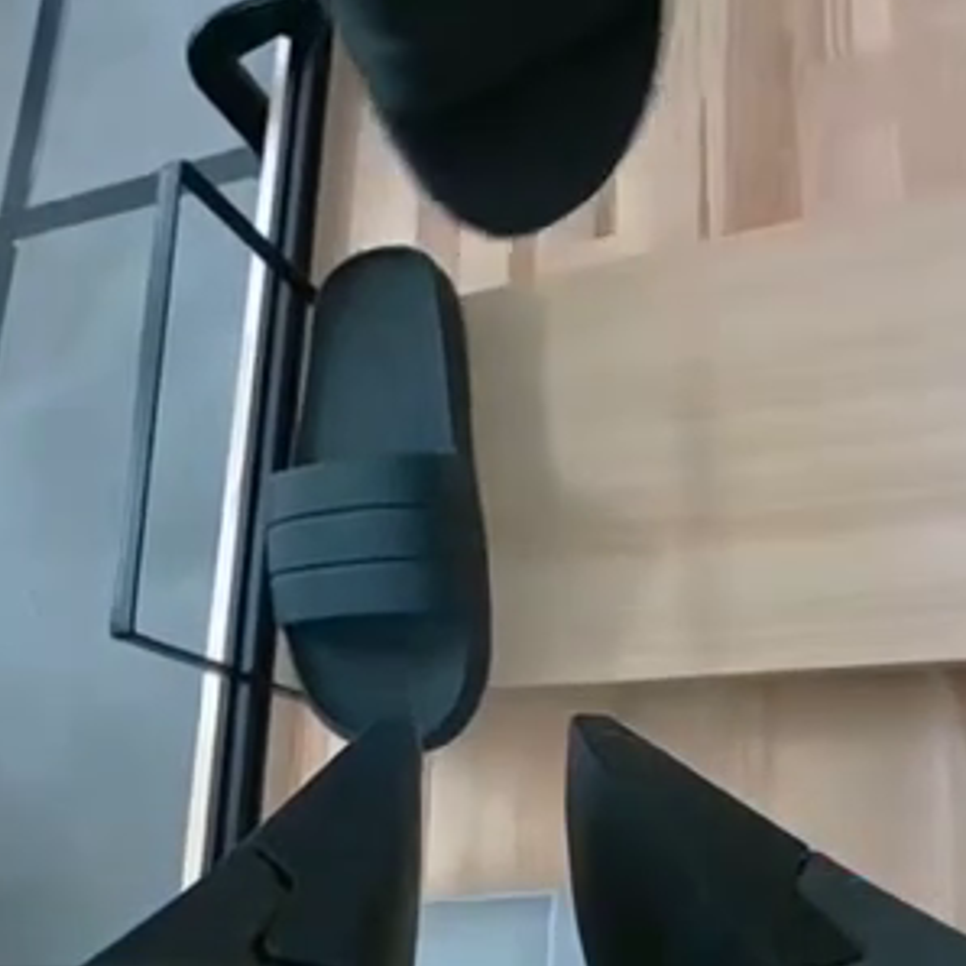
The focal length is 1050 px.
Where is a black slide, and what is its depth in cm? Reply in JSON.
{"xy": [377, 539], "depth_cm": 43.8}
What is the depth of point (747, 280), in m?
0.46
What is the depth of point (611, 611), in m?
0.45
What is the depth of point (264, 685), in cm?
54.6
